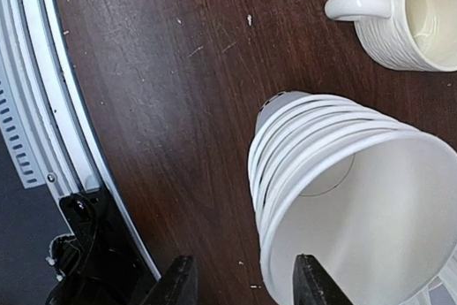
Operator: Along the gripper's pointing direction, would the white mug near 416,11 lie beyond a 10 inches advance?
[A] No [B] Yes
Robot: [A] No
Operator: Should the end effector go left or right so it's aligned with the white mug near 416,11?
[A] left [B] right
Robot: [B] right
